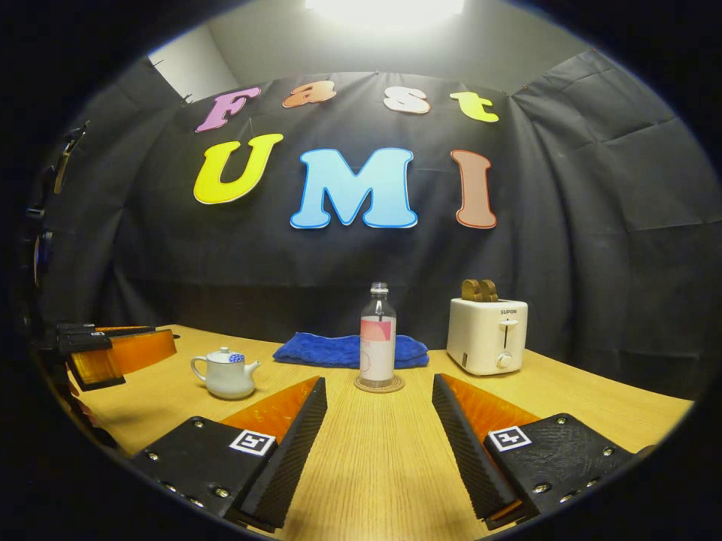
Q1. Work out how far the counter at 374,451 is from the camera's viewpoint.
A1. 18.4 centimetres

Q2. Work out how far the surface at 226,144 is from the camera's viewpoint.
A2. 67.4 centimetres

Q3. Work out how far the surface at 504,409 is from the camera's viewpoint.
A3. 8.2 centimetres

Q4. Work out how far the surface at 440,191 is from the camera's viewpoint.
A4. 64.5 centimetres

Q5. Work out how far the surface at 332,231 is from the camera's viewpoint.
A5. 63.6 centimetres

